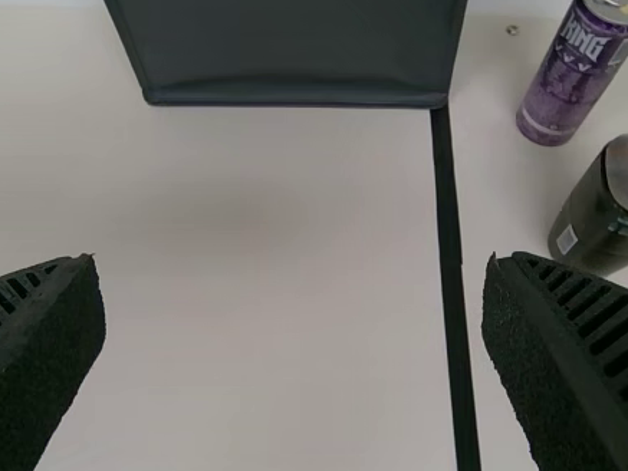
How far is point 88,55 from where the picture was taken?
58.1 cm

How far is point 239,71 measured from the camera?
50.6cm

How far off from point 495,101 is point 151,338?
0.388m

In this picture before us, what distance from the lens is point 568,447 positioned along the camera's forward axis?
0.076 m

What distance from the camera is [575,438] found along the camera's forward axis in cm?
7.4

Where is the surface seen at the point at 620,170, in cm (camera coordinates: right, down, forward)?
(20.5, -4.4, 37.0)

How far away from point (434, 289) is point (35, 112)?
0.412m

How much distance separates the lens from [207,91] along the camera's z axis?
20.96 inches

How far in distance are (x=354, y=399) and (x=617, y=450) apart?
37.7 cm

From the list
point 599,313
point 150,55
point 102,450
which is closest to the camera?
point 599,313

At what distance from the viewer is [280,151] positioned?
527mm

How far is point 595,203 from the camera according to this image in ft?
1.286

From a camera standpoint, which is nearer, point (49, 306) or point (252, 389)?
point (49, 306)

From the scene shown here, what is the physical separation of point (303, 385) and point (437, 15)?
1.020 ft

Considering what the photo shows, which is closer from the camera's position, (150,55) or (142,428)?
(142,428)

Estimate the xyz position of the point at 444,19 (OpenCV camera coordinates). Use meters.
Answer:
(0.106, -0.176, 0.454)

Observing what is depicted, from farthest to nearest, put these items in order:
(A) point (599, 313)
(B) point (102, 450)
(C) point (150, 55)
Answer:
(C) point (150, 55), (B) point (102, 450), (A) point (599, 313)

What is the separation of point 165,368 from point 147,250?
4.09 inches

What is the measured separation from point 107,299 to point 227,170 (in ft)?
0.502

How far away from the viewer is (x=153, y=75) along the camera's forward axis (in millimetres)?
519

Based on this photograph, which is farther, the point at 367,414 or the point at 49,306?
the point at 367,414

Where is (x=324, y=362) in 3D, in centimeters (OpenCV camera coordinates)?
(0.8, 9.9, 44.1)

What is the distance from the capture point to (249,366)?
0.440 metres
